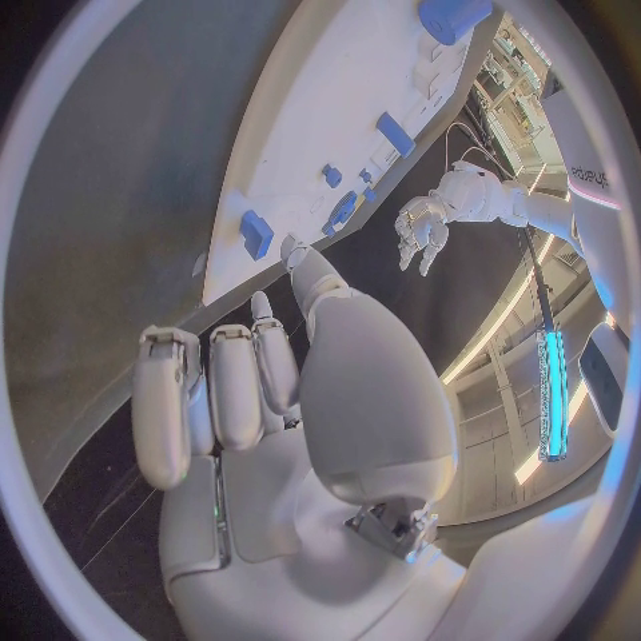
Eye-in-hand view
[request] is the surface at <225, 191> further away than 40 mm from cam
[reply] yes
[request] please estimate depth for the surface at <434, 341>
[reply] about 1175 mm
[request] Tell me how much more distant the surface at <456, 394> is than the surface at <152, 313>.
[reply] about 2273 mm
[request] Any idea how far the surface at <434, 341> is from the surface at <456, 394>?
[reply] about 2077 mm
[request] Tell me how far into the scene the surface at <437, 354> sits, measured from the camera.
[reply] about 1205 mm
